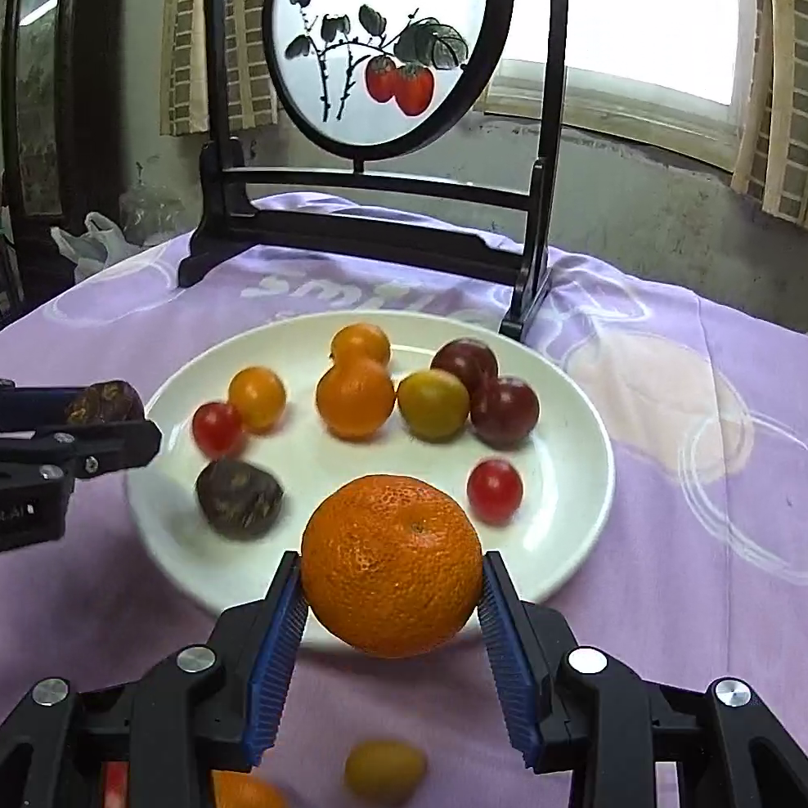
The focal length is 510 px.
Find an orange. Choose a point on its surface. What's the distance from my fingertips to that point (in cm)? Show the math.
Where the fingertips would meet: at (397, 576), depth ≈ 12.9 cm
Orange: at (388, 550), depth ≈ 10.6 cm
Ahead = object depth − fingertip depth = 10.6 − 12.9 = -2.3 cm
Right of the fingertips ≈ -0.2 cm
Down from the fingertips ≈ -1.2 cm
Total distance = √(ahead² + right² + down²) = √((-2.3)² + (-0.2)² + (-1.2)²) = 2.6 cm
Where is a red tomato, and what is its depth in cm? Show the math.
Position in the image: (493, 484)
Opposite edges: (495, 459), (495, 523)
Span in the image = 523 − 459 = 64 px
True span ≈ 3.1 cm
Depth = focal length × true span ÷ span in the image = 510 × 3.1 ÷ 64 = 24.7 cm
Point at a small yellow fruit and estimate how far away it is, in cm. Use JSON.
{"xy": [383, 772], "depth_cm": 14.2}
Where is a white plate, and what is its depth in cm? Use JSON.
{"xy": [565, 461], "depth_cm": 26.4}
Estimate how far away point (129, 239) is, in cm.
127.8
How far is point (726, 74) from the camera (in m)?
0.615
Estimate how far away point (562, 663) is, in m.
0.076
